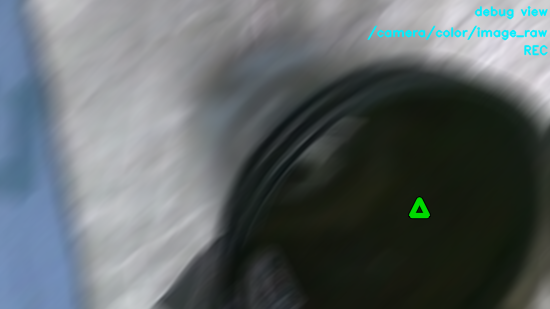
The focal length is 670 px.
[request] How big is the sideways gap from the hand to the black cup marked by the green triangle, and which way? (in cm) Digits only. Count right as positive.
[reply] +5.2
